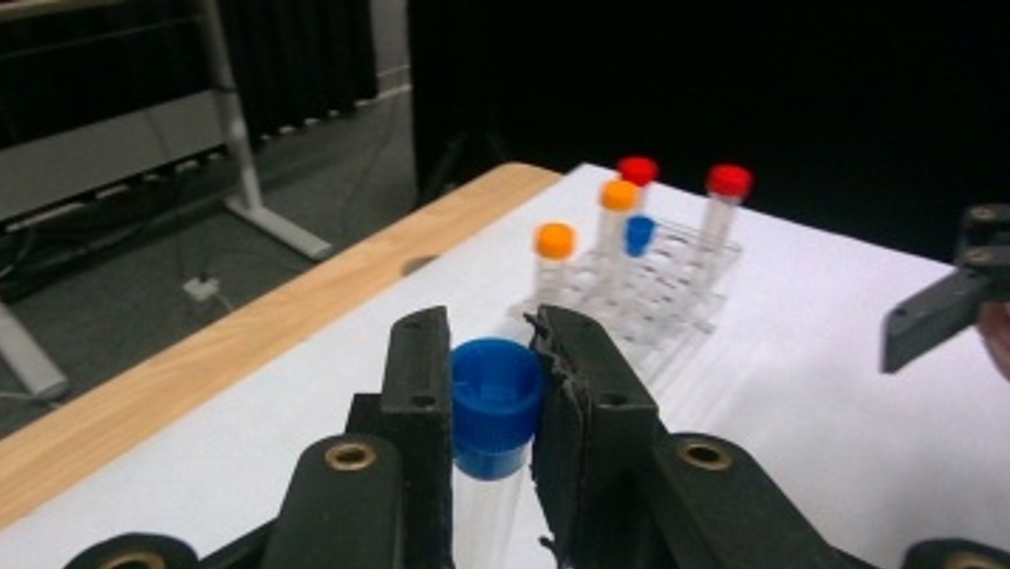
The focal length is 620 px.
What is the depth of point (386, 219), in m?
1.891
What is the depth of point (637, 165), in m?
0.374
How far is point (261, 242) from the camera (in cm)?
180.7
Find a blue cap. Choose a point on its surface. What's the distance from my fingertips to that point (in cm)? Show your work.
Where the fingertips would meet: at (485, 381), depth ≈ 11.4 cm
Blue cap: at (496, 366), depth ≈ 9.4 cm
Forward = object depth - fingertip depth = 9.4 - 11.4 = -2.0 cm
Right of the fingertips ≈ 0.0 cm
Down from the fingertips ≈ -0.3 cm
Total distance = sqrt(forward^2 + right^2 + down^2) = sqrt((-2.0)^2 + 0.0^2 + (-0.3)^2) = 2.0 cm
